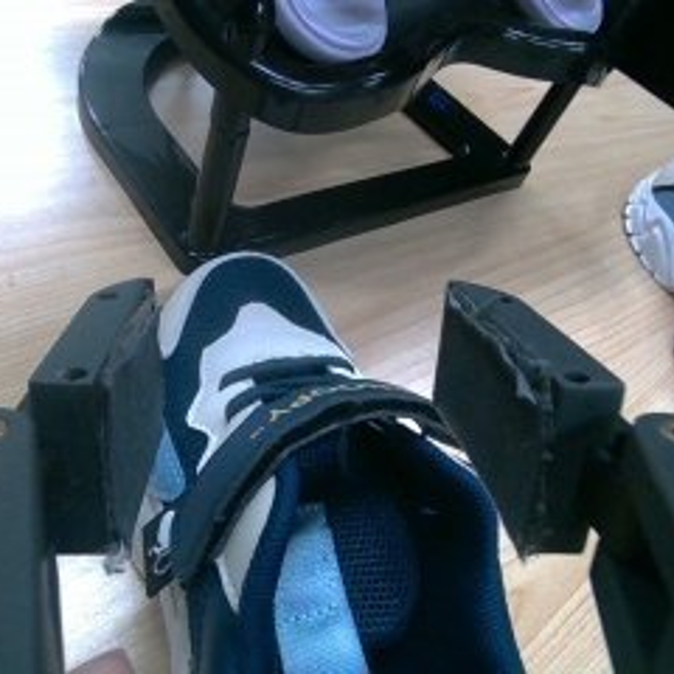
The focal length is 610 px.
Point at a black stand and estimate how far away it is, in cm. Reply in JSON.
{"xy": [307, 99], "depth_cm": 21.9}
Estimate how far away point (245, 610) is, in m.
0.123
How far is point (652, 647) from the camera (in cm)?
6.2
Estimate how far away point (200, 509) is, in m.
0.141
